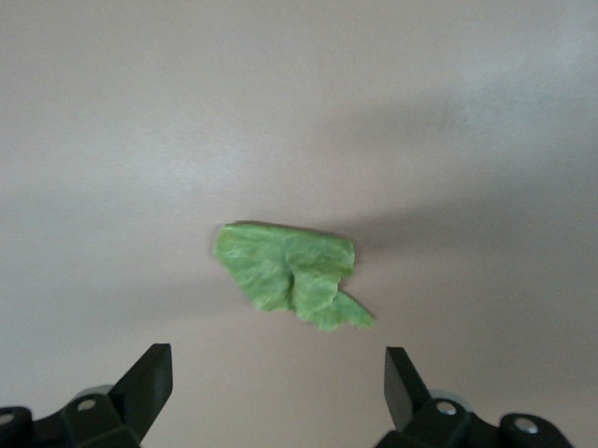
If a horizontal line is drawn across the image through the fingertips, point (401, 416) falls below it.
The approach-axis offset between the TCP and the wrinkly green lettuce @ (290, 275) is 14 cm.
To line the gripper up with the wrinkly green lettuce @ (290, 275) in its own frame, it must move 1 cm up.
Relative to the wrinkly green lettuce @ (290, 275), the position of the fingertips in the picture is lower.
